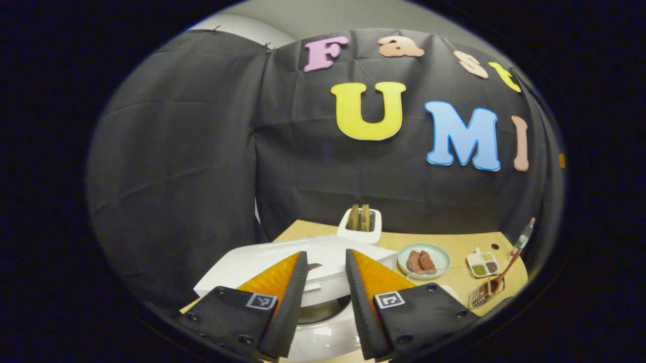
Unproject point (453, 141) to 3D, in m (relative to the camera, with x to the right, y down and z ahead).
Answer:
(0.522, -0.191, 0.470)

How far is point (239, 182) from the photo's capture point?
0.836 metres

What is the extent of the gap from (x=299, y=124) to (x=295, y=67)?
460 mm

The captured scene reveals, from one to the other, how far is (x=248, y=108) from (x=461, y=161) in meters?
1.161

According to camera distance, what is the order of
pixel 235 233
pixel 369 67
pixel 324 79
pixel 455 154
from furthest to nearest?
pixel 235 233, pixel 324 79, pixel 369 67, pixel 455 154

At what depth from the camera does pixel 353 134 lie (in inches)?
25.43

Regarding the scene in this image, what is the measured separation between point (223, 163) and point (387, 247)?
3.009 ft

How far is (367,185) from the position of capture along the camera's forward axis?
0.686 m

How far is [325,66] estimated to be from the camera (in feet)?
2.166

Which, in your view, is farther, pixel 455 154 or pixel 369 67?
pixel 369 67

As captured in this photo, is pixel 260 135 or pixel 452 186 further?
pixel 260 135

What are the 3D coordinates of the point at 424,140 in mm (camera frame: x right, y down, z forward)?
(406, -199, 540)

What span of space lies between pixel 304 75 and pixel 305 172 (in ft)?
2.072

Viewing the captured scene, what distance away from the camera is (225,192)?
29.66 inches

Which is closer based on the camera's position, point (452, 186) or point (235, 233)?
point (452, 186)

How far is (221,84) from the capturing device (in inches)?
23.79

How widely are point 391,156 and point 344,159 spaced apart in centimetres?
20.3

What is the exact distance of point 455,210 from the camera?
1.810 ft

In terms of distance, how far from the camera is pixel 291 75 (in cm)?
73.7

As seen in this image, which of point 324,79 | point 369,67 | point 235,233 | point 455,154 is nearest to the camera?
point 455,154

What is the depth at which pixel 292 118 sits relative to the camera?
0.761m

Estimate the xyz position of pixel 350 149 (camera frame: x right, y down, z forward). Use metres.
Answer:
(0.112, -0.164, 0.668)

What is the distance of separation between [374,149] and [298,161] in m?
0.376
